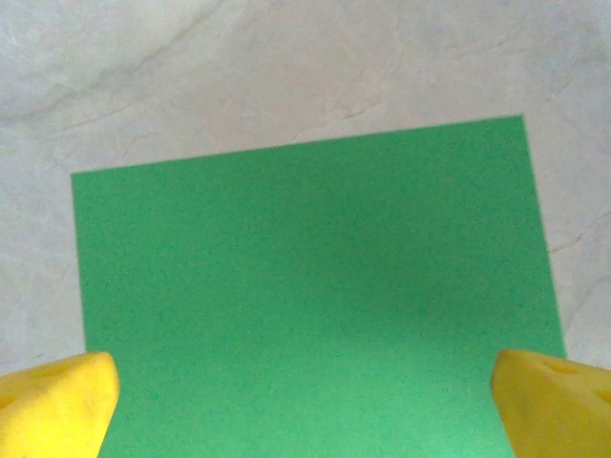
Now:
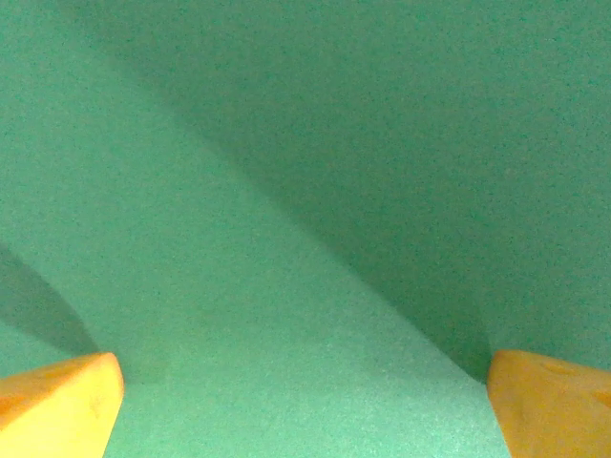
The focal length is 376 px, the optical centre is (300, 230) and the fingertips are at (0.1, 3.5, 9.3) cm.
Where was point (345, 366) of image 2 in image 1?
[346, 364]
